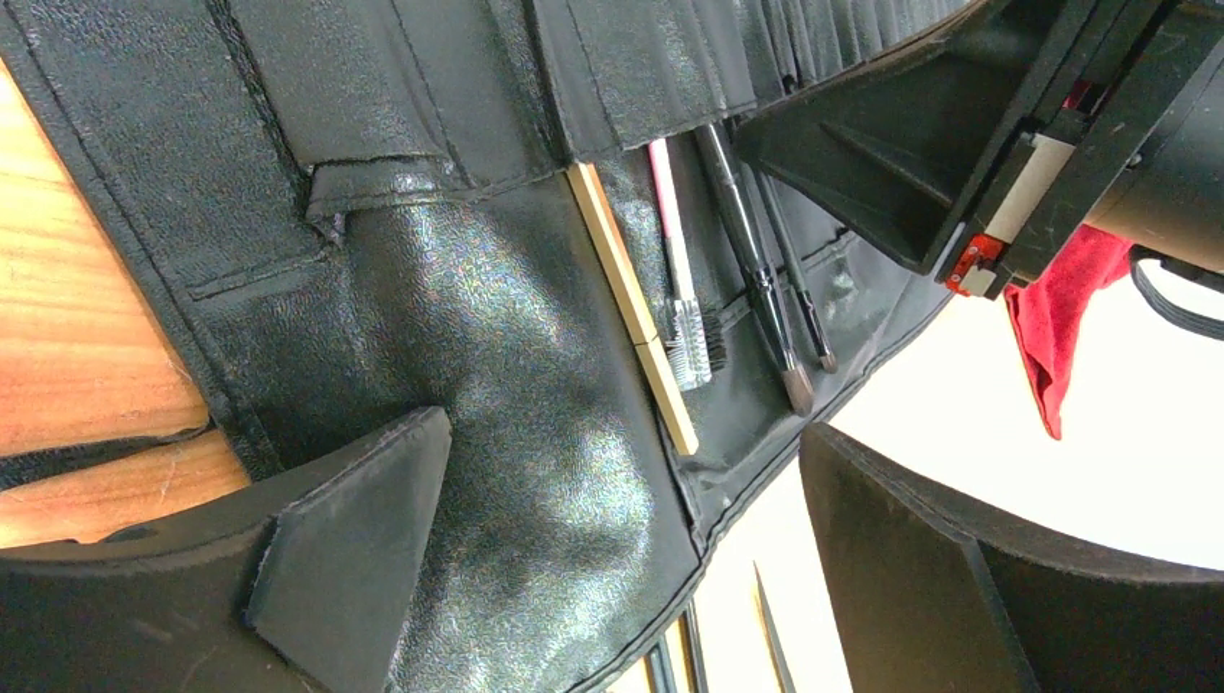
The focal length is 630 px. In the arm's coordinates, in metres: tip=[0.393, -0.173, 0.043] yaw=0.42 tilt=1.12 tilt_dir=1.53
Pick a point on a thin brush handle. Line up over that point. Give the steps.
Thin brush handle: pixel (660, 159)
Going straight down, the gripper lands at: (549, 424)
Error right in the picture ≈ 0.036 m
Error up in the picture ≈ 0.083 m
Picture right, in the arm's axes = (cos(yaw), sin(yaw)) = (cos(0.42), sin(0.42)) = (0.913, 0.408)
Picture up, in the arm's axes = (-sin(yaw), cos(yaw)) = (-0.408, 0.913)
Move = error right * picture right + error up * picture up = 0.036 * (0.913, 0.408) + 0.083 * (-0.408, 0.913) = (-0.001, 0.090) m
Target = tip + move = (0.393, -0.173) + (-0.001, 0.090) = (0.392, -0.083) m
Distance to move = sqrt((-0.001)^2 + 0.090^2) = 0.090 m
Already lined up (within 0.02 m)? 0.090 >= 0.02, so no
